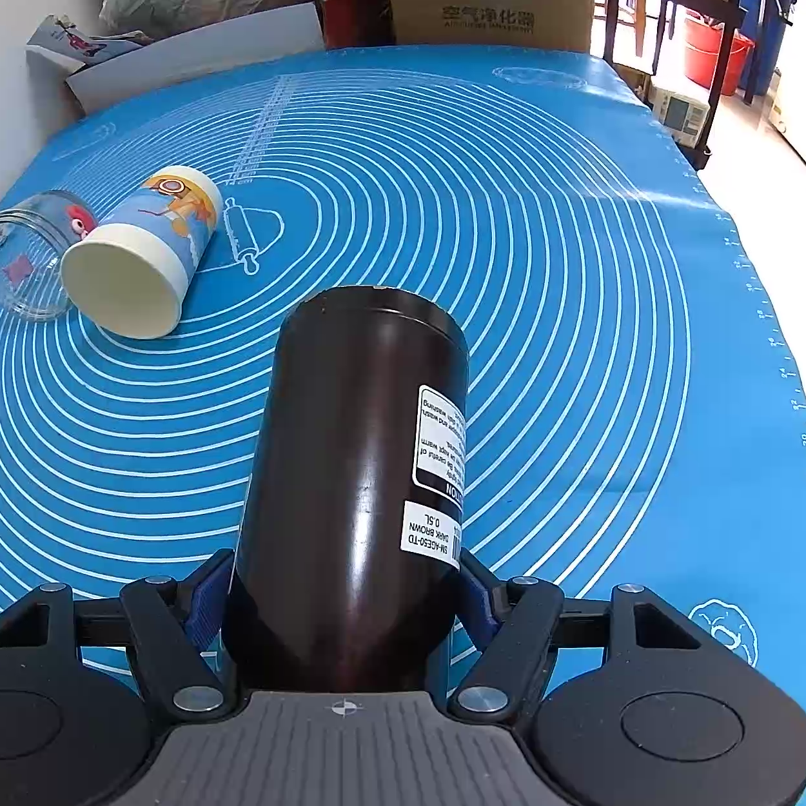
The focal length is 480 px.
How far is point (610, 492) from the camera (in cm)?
17.0
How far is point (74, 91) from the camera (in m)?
0.46
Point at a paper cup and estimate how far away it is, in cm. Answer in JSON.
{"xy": [147, 253], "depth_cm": 20.1}
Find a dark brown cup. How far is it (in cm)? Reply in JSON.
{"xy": [356, 485], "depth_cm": 10.7}
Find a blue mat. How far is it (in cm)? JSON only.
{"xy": [572, 285], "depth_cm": 21.5}
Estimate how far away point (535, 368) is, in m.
0.20
